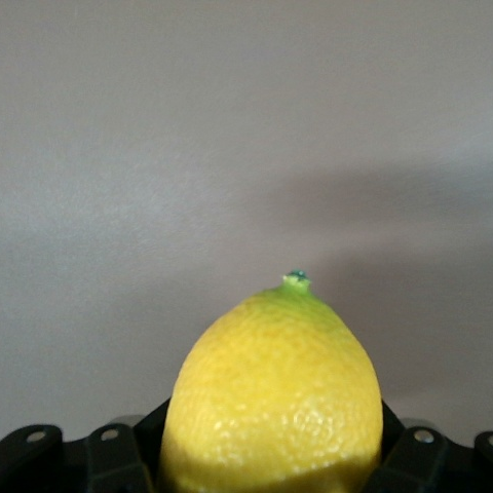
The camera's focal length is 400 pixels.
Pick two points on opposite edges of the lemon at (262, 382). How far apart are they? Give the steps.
Actual span ~ 5.7 cm
Edges: (176, 382), (377, 382)
Span in the image = 377 - 176 = 201 px
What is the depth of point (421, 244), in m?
0.221
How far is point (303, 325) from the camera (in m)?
0.110
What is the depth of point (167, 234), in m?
0.216
